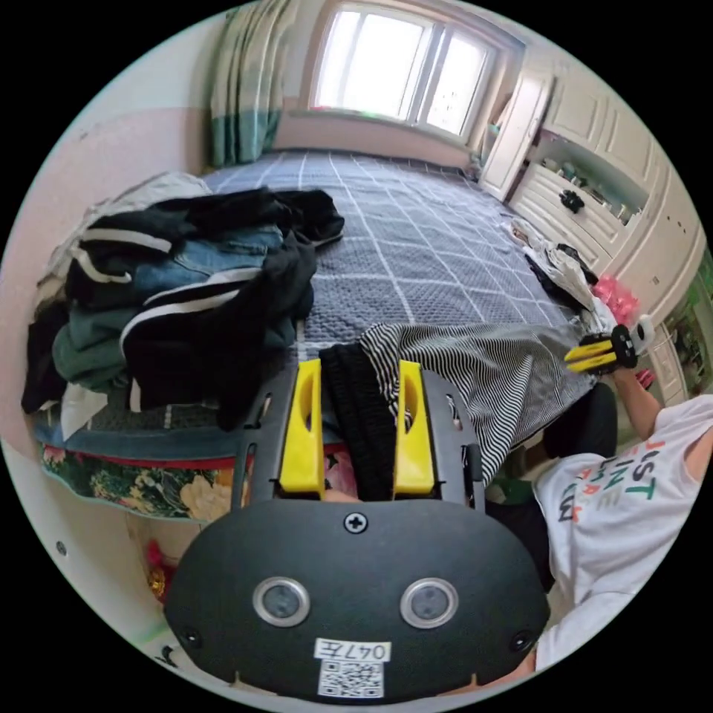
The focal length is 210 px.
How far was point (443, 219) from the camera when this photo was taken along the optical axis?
1.959 ft

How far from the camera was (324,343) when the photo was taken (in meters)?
0.243

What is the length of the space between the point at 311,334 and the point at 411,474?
208 millimetres

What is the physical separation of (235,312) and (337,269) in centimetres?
22.2

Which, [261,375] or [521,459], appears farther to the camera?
[521,459]

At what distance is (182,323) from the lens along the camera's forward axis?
11.7 cm

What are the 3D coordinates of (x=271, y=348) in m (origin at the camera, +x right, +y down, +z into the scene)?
(-0.086, -0.013, 0.195)

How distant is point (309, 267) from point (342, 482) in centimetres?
24.0

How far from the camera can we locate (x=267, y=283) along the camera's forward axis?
0.512 ft

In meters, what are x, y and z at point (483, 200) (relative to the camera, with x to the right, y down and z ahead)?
(0.859, -1.112, 1.023)

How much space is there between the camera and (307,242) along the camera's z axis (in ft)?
0.934

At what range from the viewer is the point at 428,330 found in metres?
0.255

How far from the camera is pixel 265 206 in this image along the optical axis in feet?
0.853

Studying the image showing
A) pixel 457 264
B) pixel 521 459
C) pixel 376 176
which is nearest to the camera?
pixel 457 264

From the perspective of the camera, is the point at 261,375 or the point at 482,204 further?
the point at 482,204

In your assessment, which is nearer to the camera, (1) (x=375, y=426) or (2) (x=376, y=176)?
(1) (x=375, y=426)

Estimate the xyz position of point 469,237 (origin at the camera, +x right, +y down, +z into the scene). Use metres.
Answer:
(0.364, -0.412, 0.564)

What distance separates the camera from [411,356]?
21.8 centimetres

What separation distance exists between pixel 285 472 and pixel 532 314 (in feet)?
1.969

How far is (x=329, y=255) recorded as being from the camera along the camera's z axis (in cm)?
34.0

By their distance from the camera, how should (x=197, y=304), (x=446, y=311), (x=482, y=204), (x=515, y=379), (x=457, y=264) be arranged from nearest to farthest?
(x=197, y=304)
(x=515, y=379)
(x=446, y=311)
(x=457, y=264)
(x=482, y=204)

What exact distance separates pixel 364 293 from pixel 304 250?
0.106 m

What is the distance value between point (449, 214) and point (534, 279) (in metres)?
0.404
